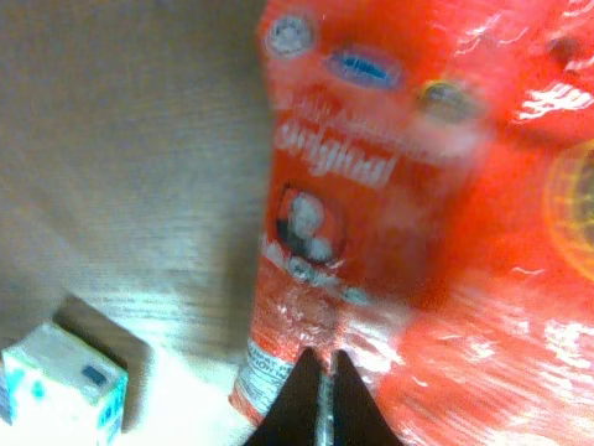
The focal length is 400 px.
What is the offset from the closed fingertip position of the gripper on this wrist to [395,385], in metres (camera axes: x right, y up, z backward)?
(0.018, -0.005, -0.002)

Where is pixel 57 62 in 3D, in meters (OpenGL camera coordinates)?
(-0.079, 0.053, -0.138)

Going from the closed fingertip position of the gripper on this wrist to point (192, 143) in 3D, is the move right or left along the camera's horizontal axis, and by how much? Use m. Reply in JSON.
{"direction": "left", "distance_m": 0.039}

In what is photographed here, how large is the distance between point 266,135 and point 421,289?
62 mm

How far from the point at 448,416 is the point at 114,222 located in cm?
13.5

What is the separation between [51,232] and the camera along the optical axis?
18.2 cm

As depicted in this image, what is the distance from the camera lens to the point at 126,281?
17.6cm

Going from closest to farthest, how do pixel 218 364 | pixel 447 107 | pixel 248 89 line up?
pixel 447 107 → pixel 248 89 → pixel 218 364

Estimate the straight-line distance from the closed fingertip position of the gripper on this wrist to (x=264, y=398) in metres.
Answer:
0.040

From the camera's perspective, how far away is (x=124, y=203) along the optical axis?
6.09 inches

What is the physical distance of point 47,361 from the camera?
198mm

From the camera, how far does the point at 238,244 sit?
0.460 feet

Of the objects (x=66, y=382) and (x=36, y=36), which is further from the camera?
(x=66, y=382)

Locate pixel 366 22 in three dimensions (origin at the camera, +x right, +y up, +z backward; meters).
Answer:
(0.013, 0.038, -0.075)

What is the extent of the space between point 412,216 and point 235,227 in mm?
73

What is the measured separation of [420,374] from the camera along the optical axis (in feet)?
0.302

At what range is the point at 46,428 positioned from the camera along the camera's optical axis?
0.214 metres

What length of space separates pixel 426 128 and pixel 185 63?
77 millimetres

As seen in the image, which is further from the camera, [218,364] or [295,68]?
[218,364]

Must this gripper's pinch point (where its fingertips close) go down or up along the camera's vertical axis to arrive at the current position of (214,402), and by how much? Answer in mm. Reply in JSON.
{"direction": "down", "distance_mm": 49}

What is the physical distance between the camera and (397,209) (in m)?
0.079

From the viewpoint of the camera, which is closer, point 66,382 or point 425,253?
point 425,253

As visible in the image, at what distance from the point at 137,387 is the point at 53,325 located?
53 millimetres

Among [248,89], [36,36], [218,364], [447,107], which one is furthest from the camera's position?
[218,364]

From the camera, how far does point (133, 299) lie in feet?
0.588

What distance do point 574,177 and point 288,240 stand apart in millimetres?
58

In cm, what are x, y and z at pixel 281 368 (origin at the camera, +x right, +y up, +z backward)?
(-0.4, -4.1, -11.4)
